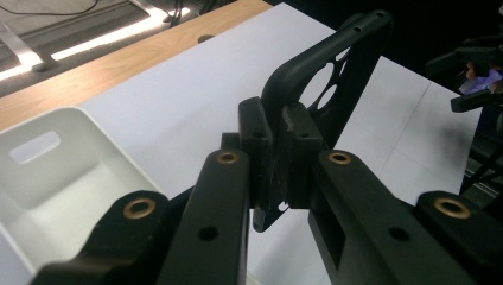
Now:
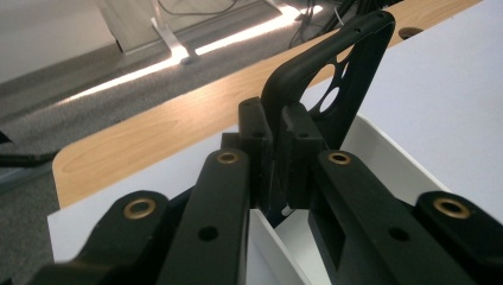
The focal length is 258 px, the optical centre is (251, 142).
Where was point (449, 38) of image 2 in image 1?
[226, 44]
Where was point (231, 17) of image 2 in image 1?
[94, 18]
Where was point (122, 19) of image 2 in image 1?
out of view
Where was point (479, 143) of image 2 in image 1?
[226, 118]
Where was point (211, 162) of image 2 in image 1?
on the gripper
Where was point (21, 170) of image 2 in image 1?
out of view
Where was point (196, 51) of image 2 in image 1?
[52, 56]
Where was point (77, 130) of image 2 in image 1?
out of view
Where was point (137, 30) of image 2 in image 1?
out of view
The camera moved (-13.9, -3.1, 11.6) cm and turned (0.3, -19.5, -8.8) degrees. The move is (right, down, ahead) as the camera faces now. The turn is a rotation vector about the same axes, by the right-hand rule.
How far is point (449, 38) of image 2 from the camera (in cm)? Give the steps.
Match in image 1: (226, 44)
Lens distortion: small
Corrected for the turn = (226, 44) rotated by (-0.3, 19.5, 8.8) degrees = (331, 46)
Shift in x = 331 - 449 = -118 px
Pixels from centre = 331 - 251 = 80 px
Depth = (focal length * move right - pixels from centre * move ahead) / shift = (258 * (-13.9) - 80 * 11.6) / (-118) = (-3586.2 - 928) / (-118) = -4514.2 / (-118) = 38.3 cm
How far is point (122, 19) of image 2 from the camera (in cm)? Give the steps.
Match in image 1: out of view, so can't triangulate
Estimated depth ~ 168.6 cm
